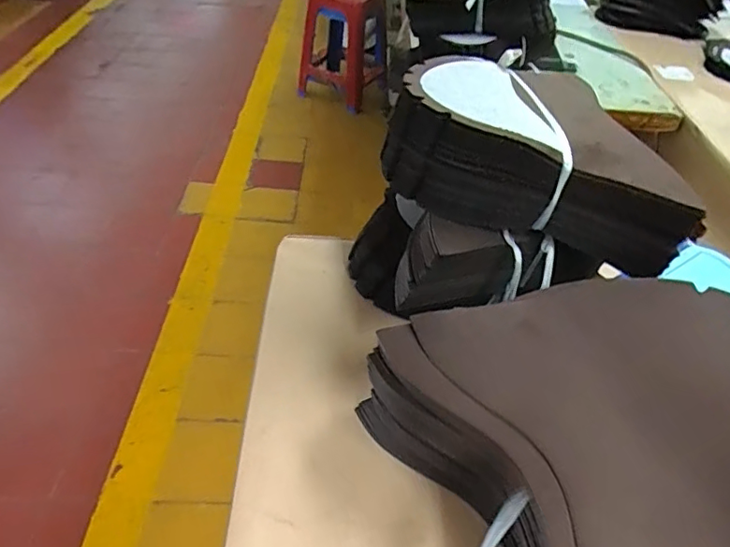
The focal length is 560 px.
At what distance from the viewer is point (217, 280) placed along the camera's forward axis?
1.58 m

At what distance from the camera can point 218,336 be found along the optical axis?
4.770ft

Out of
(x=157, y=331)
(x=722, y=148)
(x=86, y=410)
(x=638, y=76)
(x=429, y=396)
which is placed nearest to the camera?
(x=429, y=396)

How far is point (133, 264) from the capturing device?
1593 millimetres

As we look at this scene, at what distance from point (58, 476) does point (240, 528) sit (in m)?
1.01

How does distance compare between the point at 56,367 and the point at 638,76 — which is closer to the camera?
the point at 638,76

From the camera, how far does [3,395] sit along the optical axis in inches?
51.79

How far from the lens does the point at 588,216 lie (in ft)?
1.48

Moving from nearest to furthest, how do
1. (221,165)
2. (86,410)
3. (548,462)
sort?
(548,462), (86,410), (221,165)

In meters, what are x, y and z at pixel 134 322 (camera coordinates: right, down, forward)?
(-0.587, 0.124, 1.450)

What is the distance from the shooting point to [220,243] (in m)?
1.67

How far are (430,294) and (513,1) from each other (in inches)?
24.72

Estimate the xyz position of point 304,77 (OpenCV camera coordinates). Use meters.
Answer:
(-0.222, -0.724, 2.075)

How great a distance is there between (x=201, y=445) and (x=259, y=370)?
83.0cm

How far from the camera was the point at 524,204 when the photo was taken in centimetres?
44.8

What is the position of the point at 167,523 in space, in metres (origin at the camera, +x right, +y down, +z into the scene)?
(-0.383, 0.484, 1.102)

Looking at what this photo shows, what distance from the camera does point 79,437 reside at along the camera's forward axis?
127.2cm

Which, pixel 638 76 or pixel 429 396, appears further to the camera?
pixel 638 76

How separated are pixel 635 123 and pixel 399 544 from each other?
3.046 ft

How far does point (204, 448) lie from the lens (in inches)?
48.48

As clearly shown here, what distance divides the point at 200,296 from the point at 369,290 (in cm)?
104.3

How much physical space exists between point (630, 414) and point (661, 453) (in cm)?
3.0
